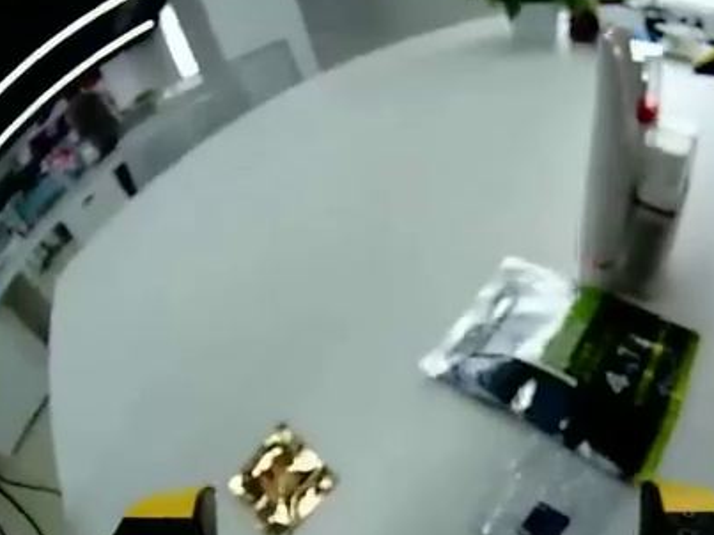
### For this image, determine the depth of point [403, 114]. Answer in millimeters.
Maybe 582 mm.

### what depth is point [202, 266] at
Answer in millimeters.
About 436 mm.

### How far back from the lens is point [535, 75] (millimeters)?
It's 602 mm away.

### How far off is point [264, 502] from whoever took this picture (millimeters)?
202 mm or so.

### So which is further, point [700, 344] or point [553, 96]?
Farther: point [553, 96]

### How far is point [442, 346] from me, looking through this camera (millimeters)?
Point [442, 346] sits about 240 mm away.

